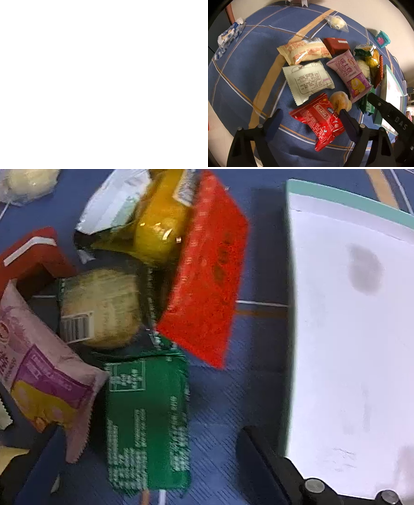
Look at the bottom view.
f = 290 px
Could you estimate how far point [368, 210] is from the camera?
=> 19.6 cm
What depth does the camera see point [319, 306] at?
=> 18.3 cm
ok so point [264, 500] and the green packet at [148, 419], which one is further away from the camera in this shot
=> the green packet at [148, 419]
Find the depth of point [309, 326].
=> 17.8 cm
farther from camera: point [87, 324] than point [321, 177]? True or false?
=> false
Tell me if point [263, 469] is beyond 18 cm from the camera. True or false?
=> false
